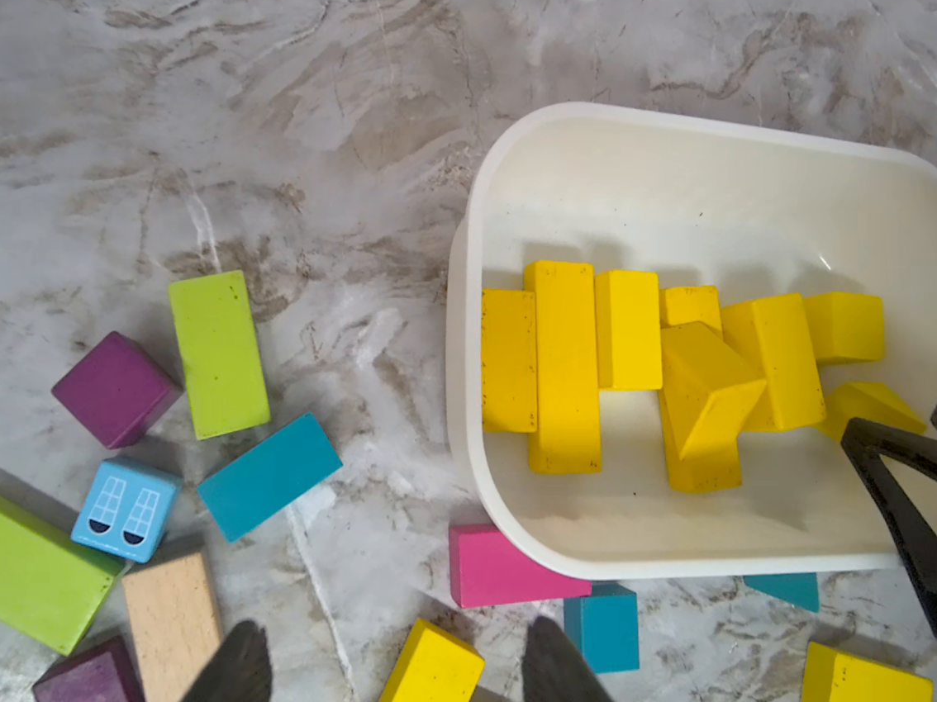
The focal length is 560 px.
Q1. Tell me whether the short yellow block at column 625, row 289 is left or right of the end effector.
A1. Looks like right.

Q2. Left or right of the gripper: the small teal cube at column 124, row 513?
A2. Left.

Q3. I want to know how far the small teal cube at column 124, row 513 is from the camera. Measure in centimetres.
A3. It's roughly 20.2 centimetres from the lens.

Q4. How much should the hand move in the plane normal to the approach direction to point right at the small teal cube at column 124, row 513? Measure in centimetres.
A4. Move the gripper 10.0 centimetres left and 5.8 centimetres down.

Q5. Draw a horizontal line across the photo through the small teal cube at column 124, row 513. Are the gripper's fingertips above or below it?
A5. In the photo, the gripper's fingertips are below the small teal cube at column 124, row 513.

